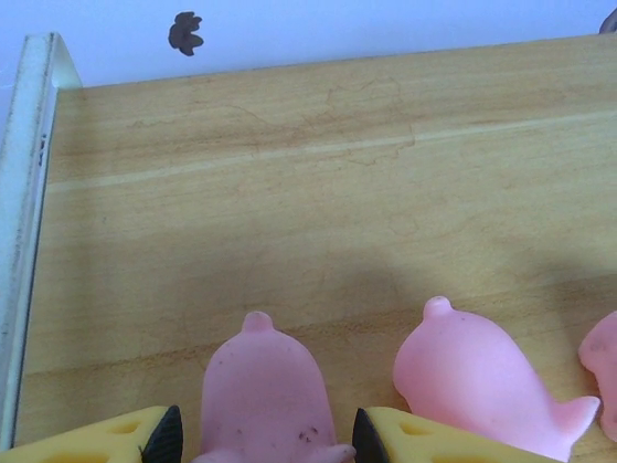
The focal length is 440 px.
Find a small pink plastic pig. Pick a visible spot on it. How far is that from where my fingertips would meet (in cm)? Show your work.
Where the fingertips would meet: at (268, 400), depth ≈ 9.5 cm
Small pink plastic pig: at (269, 461), depth ≈ 8.4 cm
Ahead = object depth - fingertip depth = 8.4 - 9.5 = -1.1 cm
Right of the fingertips ≈ 0.0 cm
Down from the fingertips ≈ 0.8 cm
Straight-line distance = sqrt(ahead^2 + right^2 + down^2) = sqrt((-1.1)^2 + 0.0^2 + 0.8^2) = 1.4 cm
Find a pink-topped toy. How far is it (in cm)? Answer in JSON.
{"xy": [598, 347], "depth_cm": 11.2}
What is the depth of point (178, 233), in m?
0.145
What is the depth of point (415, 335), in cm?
10.6
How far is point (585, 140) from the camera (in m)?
0.168
